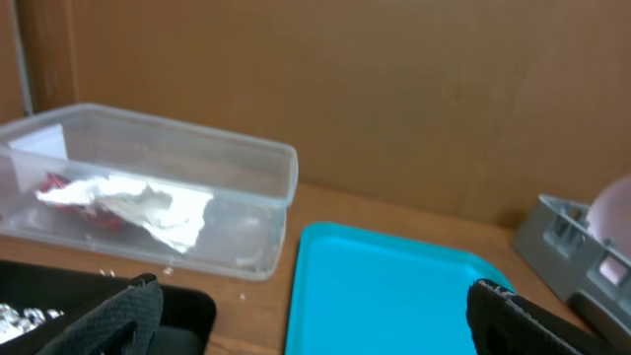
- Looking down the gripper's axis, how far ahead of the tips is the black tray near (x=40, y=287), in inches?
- The forward distance from the fingertips along the gripper's pointing direction to the black tray near (x=40, y=287) is 5.0 in.
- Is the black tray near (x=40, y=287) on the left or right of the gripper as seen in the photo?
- Compared with the jaws, the black tray near (x=40, y=287) is off to the left.
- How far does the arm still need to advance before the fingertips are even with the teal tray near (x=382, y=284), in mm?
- The gripper's remaining advance to be level with the teal tray near (x=382, y=284) is 238 mm.
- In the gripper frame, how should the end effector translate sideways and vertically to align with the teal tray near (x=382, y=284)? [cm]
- Aligning the claw with the teal tray near (x=382, y=284) in the gripper's own frame takes 8.4 cm right and 23.0 cm down.
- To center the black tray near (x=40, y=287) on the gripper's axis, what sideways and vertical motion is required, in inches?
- The sideways and vertical offset from the gripper's axis to the black tray near (x=40, y=287) is 9.1 in left and 5.0 in down.
